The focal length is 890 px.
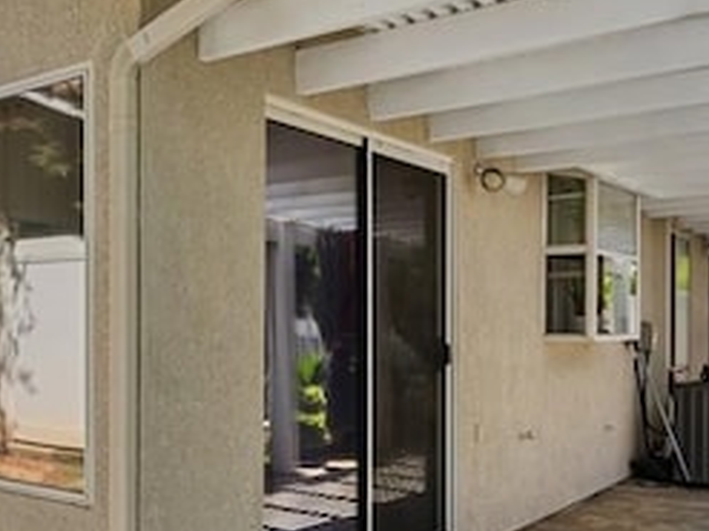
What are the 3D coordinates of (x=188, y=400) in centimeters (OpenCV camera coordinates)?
(-71, 58, 375)

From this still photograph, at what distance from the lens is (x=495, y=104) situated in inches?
216

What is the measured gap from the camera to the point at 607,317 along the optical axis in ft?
26.0

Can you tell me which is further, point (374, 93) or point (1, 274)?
point (374, 93)

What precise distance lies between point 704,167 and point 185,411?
542 cm

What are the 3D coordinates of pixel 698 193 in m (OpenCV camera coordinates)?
(2.96, -0.58, 9.19)

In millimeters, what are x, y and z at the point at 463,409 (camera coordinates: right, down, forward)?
(672, 955, 6112)

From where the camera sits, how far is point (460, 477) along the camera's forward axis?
607cm

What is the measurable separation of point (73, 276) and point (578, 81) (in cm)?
260

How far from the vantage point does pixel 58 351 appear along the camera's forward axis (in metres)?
3.74

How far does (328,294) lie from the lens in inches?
193

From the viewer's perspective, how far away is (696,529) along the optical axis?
7.61 m

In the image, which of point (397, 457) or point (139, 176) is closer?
point (139, 176)

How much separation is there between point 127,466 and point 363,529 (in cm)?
199

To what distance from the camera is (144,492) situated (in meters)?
3.47

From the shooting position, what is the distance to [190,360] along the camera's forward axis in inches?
149

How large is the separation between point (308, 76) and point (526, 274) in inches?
127

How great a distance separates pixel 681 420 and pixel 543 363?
3.13m

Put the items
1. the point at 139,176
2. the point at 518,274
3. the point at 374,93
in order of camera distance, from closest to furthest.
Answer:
the point at 139,176
the point at 374,93
the point at 518,274

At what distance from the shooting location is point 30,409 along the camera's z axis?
3796 millimetres

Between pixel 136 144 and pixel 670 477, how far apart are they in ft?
26.0

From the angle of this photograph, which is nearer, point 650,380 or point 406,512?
point 406,512

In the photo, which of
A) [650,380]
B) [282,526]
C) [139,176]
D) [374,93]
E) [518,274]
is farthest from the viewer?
[650,380]
